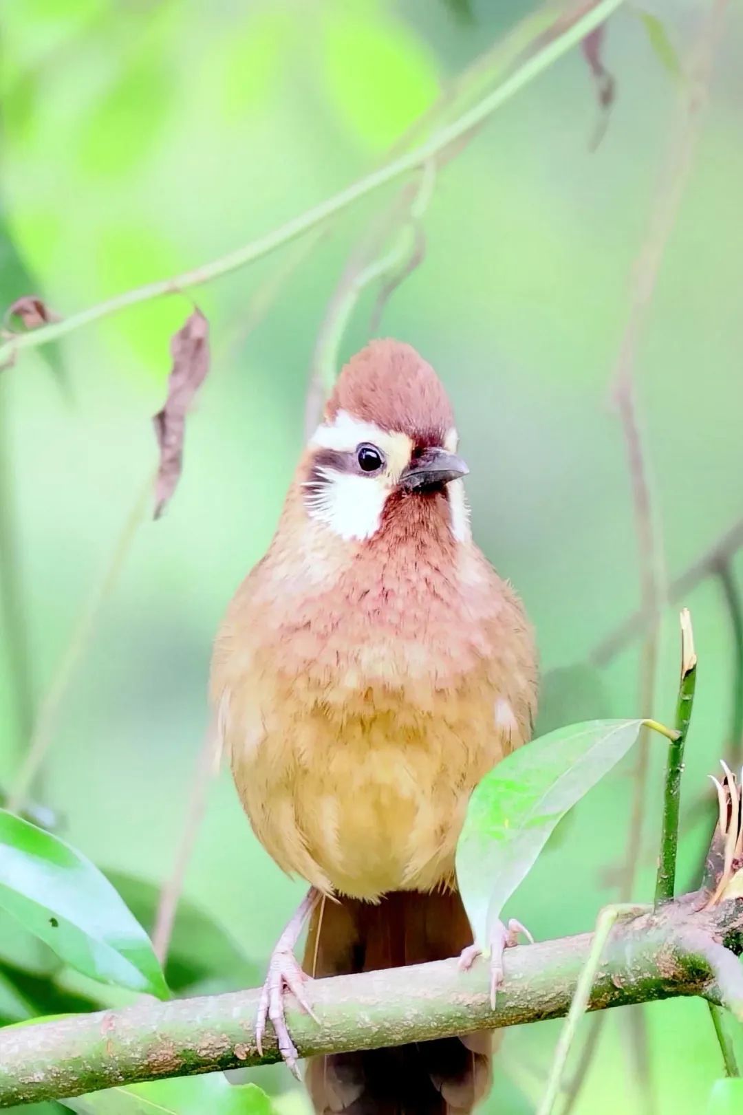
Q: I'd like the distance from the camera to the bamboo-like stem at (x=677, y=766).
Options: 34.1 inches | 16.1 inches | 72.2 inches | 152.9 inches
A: 16.1 inches
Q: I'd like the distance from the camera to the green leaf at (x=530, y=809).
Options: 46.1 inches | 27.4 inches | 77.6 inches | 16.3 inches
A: 16.3 inches
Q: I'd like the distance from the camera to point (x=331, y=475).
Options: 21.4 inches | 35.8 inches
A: 21.4 inches
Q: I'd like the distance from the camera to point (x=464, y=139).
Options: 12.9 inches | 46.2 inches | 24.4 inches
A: 24.4 inches
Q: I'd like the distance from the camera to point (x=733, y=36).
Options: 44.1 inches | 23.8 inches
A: 23.8 inches
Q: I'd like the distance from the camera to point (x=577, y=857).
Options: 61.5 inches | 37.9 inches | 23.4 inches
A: 23.4 inches
